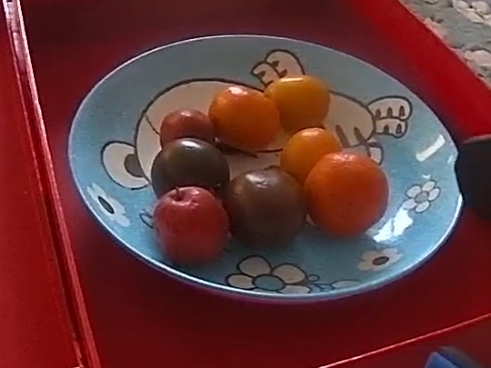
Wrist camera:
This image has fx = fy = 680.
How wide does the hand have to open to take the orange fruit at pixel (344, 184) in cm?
4.0 cm
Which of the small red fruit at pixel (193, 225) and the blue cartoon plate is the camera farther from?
The blue cartoon plate
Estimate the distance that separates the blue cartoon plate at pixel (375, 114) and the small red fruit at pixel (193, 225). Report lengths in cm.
15.6 cm
